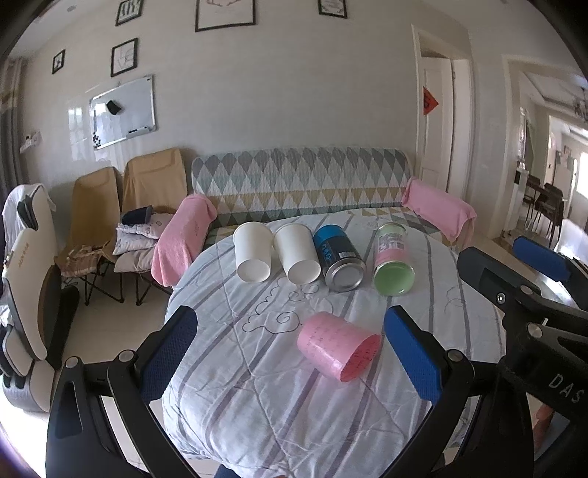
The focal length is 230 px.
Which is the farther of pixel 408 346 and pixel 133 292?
pixel 133 292

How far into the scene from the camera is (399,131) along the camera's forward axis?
5.078 feet

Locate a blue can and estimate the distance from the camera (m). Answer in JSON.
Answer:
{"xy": [340, 257], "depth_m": 0.307}

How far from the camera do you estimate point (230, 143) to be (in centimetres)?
137.9

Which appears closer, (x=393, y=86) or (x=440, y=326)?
(x=440, y=326)

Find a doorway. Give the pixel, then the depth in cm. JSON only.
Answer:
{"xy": [437, 121], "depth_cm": 198.0}

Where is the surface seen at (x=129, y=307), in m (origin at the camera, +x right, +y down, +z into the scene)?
(-1.083, 0.444, 1.215)

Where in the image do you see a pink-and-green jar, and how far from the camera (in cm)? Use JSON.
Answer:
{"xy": [391, 259], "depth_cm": 29.0}

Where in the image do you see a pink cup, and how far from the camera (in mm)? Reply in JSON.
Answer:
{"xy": [336, 349], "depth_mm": 185}

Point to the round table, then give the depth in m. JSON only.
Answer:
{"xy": [257, 386], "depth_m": 0.198}

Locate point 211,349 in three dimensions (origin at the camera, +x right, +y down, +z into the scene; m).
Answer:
(-0.092, 0.129, 0.239)

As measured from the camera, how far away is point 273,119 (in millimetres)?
1358

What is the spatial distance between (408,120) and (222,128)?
148.3 cm

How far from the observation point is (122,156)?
4.040ft

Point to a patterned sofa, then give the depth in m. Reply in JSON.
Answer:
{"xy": [301, 184], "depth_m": 1.386}

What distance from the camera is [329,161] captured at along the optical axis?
1403 millimetres

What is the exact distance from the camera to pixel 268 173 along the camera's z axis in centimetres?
134.2

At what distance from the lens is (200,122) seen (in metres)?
1.267

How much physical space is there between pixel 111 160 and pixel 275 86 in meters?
1.296

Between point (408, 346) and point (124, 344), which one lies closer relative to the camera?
point (408, 346)

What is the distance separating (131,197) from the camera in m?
1.281

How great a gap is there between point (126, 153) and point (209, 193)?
77.4 centimetres

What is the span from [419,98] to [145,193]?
230.0cm
